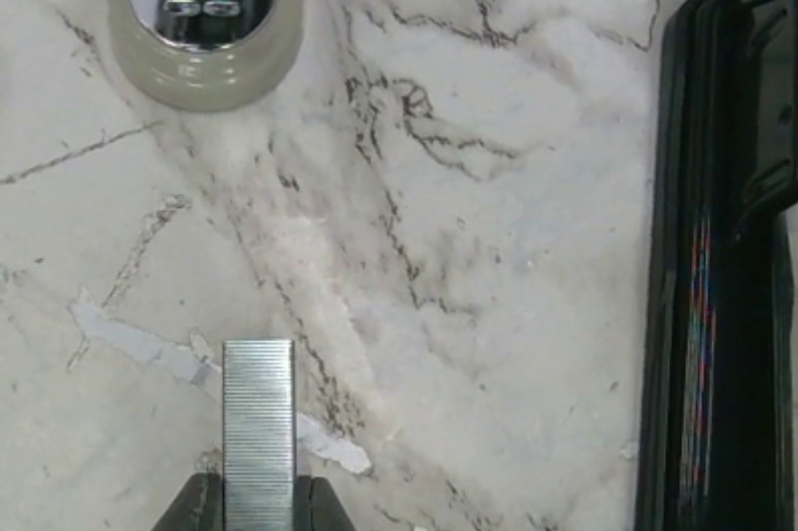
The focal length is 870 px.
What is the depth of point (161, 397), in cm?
15.7
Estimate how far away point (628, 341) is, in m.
0.160
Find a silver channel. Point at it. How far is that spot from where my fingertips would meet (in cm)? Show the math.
Where the fingertips would meet: pixel (267, 496), depth ~ 14.9 cm
Silver channel: pixel (259, 469), depth ~ 15.5 cm
Forward = object depth - fingertip depth = 15.5 - 14.9 = 0.6 cm
Right of the fingertips ~ -0.2 cm
Down from the fingertips ~ -0.4 cm
Total distance = sqrt(forward**2 + right**2 + down**2) = sqrt(0.6**2 + (-0.2)**2 + (-0.4)**2) = 0.7 cm
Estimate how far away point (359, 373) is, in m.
0.159
